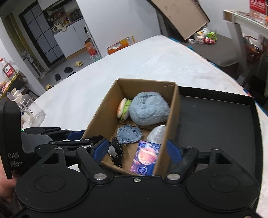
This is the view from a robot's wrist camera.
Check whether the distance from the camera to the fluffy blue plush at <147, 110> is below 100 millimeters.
no
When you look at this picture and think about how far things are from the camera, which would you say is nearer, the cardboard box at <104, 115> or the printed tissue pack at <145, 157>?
printed tissue pack
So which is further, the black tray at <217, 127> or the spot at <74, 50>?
spot at <74, 50>
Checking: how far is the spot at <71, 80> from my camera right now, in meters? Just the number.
0.647
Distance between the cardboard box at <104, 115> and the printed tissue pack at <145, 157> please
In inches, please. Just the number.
5.1
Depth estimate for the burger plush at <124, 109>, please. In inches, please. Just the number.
11.5
